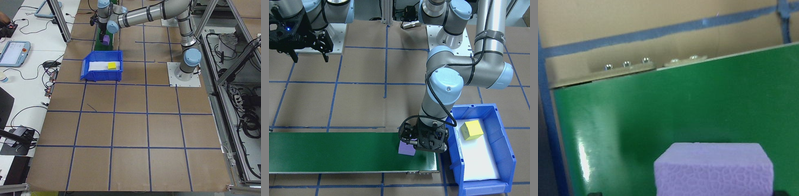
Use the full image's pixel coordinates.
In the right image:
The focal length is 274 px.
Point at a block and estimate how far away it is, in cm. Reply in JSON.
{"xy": [713, 191], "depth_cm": 14.6}
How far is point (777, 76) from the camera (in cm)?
20.1
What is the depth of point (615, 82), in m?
0.199
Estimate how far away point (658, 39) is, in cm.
26.8
